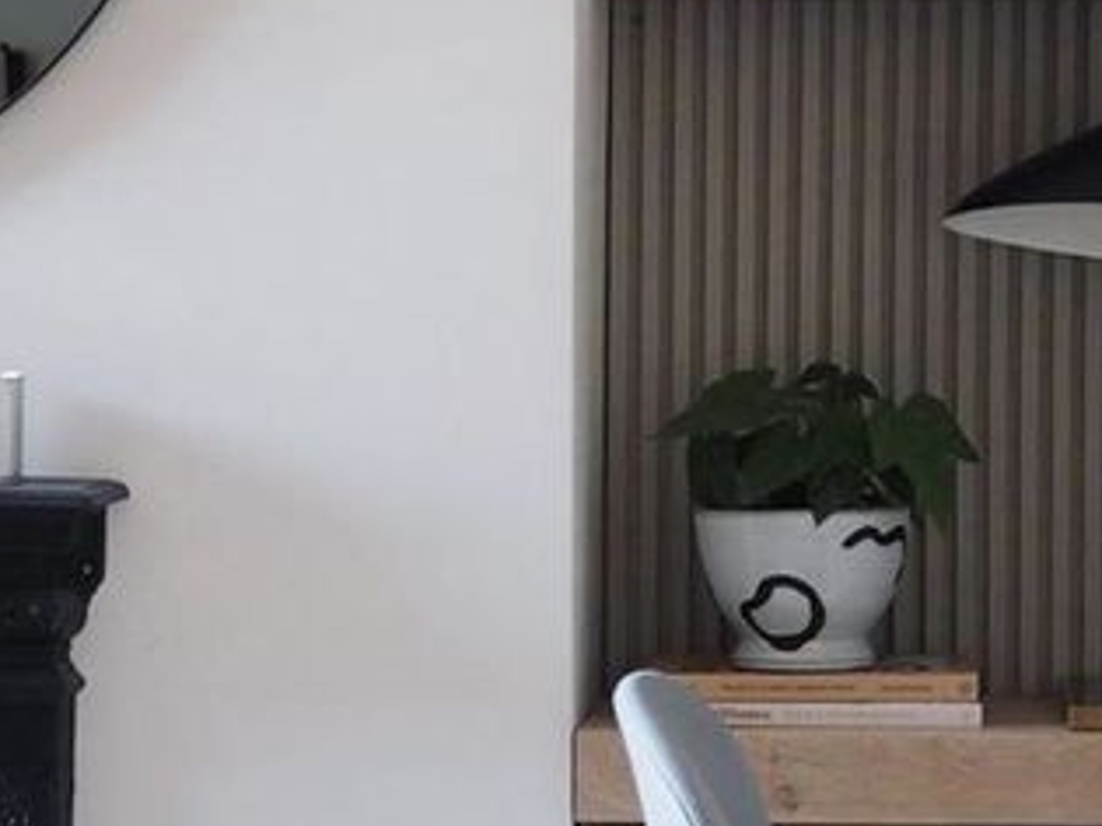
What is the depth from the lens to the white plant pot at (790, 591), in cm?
315.4
